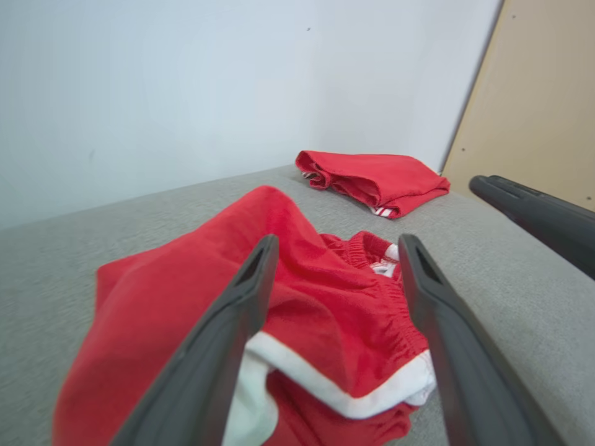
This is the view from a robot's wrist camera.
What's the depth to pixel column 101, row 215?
317 mm
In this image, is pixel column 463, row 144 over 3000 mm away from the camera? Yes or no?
no
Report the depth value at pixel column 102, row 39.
388 mm
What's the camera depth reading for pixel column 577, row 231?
118 mm
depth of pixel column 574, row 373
226 mm
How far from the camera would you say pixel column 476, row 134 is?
1055 mm
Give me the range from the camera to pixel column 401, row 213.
396 mm
